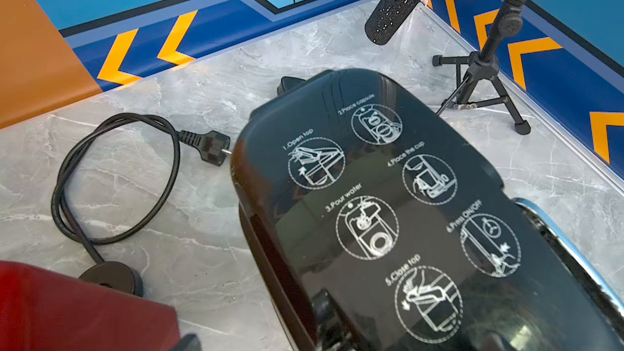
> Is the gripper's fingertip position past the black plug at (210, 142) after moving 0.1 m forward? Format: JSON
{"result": false}
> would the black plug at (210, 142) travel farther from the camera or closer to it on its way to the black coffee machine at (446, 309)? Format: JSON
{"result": "closer"}
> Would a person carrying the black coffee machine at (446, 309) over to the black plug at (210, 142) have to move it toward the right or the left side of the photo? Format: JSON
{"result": "left"}
